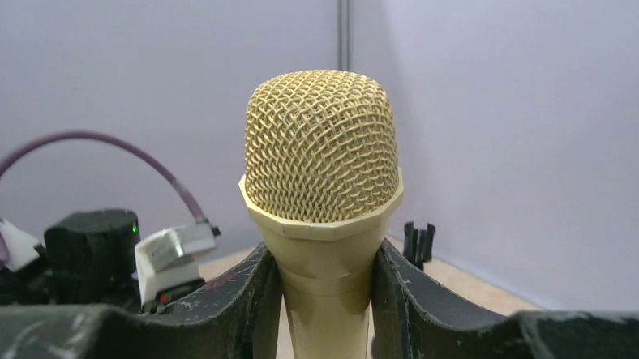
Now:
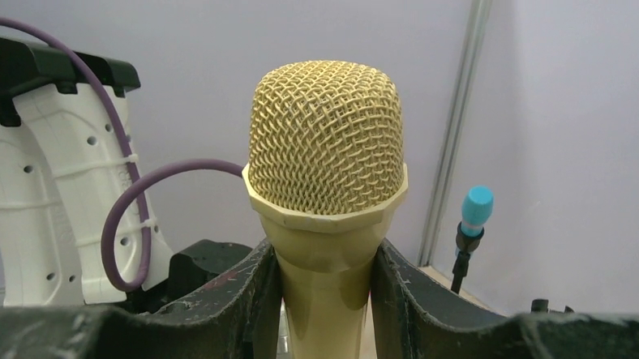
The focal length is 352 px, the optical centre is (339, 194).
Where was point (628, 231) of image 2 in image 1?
[490, 151]
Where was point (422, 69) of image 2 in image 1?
[300, 32]
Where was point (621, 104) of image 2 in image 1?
[469, 41]
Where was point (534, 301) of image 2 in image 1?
[405, 226]
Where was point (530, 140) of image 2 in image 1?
[408, 85]
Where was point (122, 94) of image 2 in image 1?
out of view
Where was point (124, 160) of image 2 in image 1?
out of view
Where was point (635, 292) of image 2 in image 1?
[502, 200]
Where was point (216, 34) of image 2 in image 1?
[66, 28]
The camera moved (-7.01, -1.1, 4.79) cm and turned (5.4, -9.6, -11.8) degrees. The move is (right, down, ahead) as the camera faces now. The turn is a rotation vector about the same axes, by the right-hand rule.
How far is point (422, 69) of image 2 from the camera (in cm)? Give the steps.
In image 1: (300, 32)
Lens distortion: small
Corrected for the turn = (300, 32) rotated by (-5.4, 9.6, 11.8) degrees = (389, 72)
Shift in x = 389 - 422 = -33 px
Pixels from centre = 389 - 339 = 50 px
Depth = (focal length * move right - pixels from centre * move ahead) / shift = (352 * (-7.01) - 50 * 4.79) / (-33) = (-2467.52 - 239.5) / (-33) = -2707.02 / (-33) = 82.0 cm
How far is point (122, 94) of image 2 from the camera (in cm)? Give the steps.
In image 1: out of view, so can't triangulate
Estimated depth ≈ 30.5 cm
